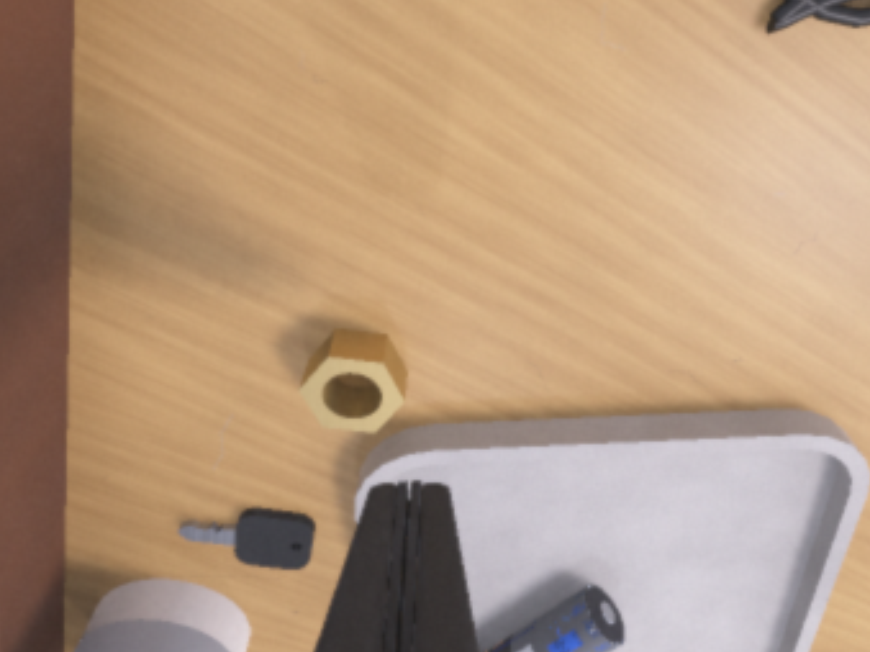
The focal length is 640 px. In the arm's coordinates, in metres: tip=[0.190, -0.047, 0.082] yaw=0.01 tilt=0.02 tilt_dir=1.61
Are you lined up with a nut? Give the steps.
Nut: pixel (352, 399)
Spot straight below the gripper: (422, 336)
Error right in the image ≈ -0.020 m
Error up in the image ≈ -0.019 m
Image right, in the arm's axes = (cos(yaw), sin(yaw)) = (cos(0.01), sin(0.01)) = (1.000, 0.010)
Image up, in the arm's axes = (-sin(yaw), cos(yaw)) = (-0.010, 1.000)
Move = error right × image right + error up × image up = -0.020 × (1.000, 0.010) + (-0.019) × (-0.010, 1.000) = (-0.020, -0.019) m
New position = tip + move = (0.190, -0.047) + (-0.020, -0.019) = (0.170, -0.066) m
Length of the move = √((-0.020)² + (-0.019)²) = 0.028 m
Lined up (within 0.02 m)? 0.028 ≥ 0.02, so no
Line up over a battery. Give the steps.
Battery: pixel (550, 648)
Spot straight below the gripper: (422, 336)
Error right in the image ≈ 0.043 m
Error up in the image ≈ -0.122 m
Image right, in the arm's axes = (cos(yaw), sin(yaw)) = (cos(0.01), sin(0.01)) = (1.000, 0.010)
Image up, in the arm's axes = (-sin(yaw), cos(yaw)) = (-0.010, 1.000)
Move = error right × image right + error up × image up = 0.043 × (1.000, 0.010) + (-0.122) × (-0.010, 1.000) = (0.044, -0.122) m
New position = tip + move = (0.190, -0.047) + (0.044, -0.122) = (0.234, -0.169) m
Length of the move = √(0.044² + (-0.122)²) = 0.130 m
Lined up before moving (within 0.02 m)? 0.130 ≥ 0.02, so no
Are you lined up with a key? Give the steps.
Key: pixel (260, 537)
Spot straight below the gripper: (422, 336)
Error right in the image ≈ -0.058 m
Error up in the image ≈ -0.082 m
Image right, in the arm's axes = (cos(yaw), sin(yaw)) = (cos(0.01), sin(0.01)) = (1.000, 0.010)
Image up, in the arm's axes = (-sin(yaw), cos(yaw)) = (-0.010, 1.000)
Move = error right × image right + error up × image up = -0.058 × (1.000, 0.010) + (-0.082) × (-0.010, 1.000) = (-0.057, -0.083) m
New position = tip + move = (0.190, -0.047) + (-0.057, -0.083) = (0.133, -0.130) m
Length of the move = √((-0.057)² + (-0.083)²) = 0.101 m
Lined up (within 0.02 m)? 0.101 ≥ 0.02, so no
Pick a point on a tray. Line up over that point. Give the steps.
Tray: pixel (655, 545)
Spot straight below the gripper: (422, 336)
Error right in the image ≈ 0.081 m
Error up in the image ≈ -0.091 m
Image right, in the arm's axes = (cos(yaw), sin(yaw)) = (cos(0.01), sin(0.01)) = (1.000, 0.010)
Image up, in the arm's axes = (-sin(yaw), cos(yaw)) = (-0.010, 1.000)
Move = error right × image right + error up × image up = 0.081 × (1.000, 0.010) + (-0.091) × (-0.010, 1.000) = (0.082, -0.090) m
New position = tip + move = (0.190, -0.047) + (0.082, -0.090) = (0.272, -0.137) m
Length of the move = √(0.082² + (-0.090)²) = 0.122 m
Lined up before moving (within 0.02 m)? 0.122 ≥ 0.02, so no
